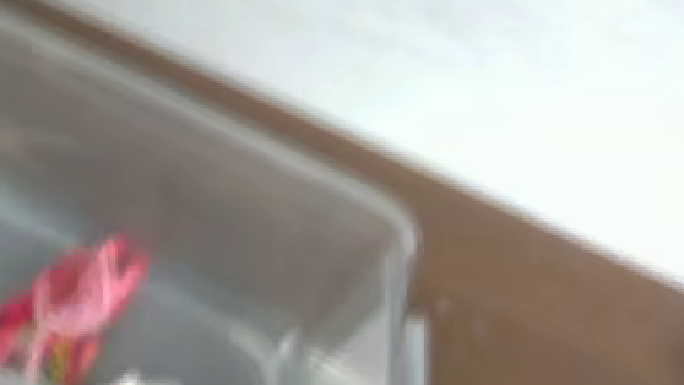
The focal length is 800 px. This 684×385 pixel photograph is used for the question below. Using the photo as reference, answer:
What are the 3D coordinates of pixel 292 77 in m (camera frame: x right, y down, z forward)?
(-0.041, -0.091, 0.634)

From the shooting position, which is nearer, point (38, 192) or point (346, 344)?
point (346, 344)

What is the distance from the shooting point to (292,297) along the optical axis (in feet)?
1.379

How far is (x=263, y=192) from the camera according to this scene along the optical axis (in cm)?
38.2

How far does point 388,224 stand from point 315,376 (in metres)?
0.087

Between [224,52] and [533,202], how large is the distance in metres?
0.282

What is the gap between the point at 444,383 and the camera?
18.85 inches

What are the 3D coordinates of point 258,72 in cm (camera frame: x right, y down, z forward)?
(-6.7, -9.5, 63.1)

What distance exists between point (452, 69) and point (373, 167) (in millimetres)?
94

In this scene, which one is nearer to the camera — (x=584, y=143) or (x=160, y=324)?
(x=160, y=324)

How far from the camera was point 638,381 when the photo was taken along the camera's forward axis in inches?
23.15

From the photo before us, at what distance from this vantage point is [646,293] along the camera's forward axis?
697 mm

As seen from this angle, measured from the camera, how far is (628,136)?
65.9 cm

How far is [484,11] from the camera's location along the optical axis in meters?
0.605

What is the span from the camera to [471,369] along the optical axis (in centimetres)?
50.3

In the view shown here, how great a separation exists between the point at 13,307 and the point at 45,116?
0.099 meters

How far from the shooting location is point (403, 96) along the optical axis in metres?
0.643

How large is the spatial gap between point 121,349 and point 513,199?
0.411 m

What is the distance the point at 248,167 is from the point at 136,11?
0.943ft

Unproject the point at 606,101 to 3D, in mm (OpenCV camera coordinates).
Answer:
(193, -68, 644)

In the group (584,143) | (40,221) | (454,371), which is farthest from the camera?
(584,143)

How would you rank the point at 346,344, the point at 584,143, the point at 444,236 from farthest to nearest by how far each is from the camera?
the point at 584,143 > the point at 444,236 > the point at 346,344
